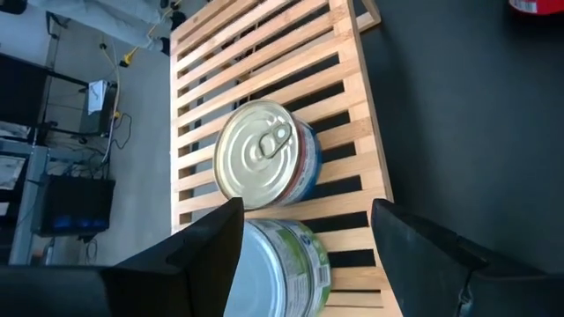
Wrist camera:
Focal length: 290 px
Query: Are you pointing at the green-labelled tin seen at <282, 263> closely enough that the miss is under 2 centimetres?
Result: No
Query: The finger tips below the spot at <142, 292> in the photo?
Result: No
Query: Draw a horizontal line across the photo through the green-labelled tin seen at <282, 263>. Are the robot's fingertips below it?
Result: No
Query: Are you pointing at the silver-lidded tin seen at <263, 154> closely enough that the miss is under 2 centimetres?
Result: No
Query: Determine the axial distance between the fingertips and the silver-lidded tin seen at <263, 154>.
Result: 11 centimetres
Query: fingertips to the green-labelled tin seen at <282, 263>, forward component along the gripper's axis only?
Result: 4 centimetres
